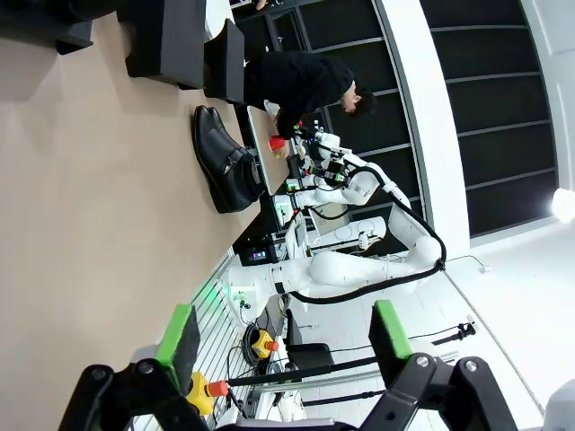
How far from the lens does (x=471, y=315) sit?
120.67 inches

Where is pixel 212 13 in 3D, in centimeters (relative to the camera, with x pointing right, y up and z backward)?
(-29.9, 82.7, -110.0)

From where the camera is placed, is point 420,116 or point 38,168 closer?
point 38,168

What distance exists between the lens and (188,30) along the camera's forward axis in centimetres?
55.7

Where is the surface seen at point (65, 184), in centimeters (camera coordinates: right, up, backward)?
(-25.2, 4.1, -30.9)

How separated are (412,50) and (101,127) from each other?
446.1 cm

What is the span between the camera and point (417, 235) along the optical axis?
1.052 metres

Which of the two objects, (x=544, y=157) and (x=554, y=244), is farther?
(x=544, y=157)

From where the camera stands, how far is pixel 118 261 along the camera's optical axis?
38.2 centimetres

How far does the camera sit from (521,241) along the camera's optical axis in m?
3.978

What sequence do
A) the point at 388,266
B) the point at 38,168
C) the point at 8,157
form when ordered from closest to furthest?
the point at 8,157
the point at 38,168
the point at 388,266

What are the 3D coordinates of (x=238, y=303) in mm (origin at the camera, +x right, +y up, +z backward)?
(-160, -275, -1043)

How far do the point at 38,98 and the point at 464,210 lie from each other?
4.921 m

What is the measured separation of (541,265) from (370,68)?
3.537m

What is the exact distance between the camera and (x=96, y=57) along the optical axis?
38.7cm

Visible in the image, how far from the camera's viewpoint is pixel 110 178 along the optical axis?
0.399m

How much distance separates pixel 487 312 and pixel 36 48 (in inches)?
152.96

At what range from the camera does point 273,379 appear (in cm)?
76.3

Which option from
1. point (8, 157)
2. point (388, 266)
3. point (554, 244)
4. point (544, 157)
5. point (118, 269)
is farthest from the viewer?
point (544, 157)

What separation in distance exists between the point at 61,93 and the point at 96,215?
0.161m

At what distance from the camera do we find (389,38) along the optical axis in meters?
3.854

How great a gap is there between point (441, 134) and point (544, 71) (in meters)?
2.114

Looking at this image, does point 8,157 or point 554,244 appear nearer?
point 8,157
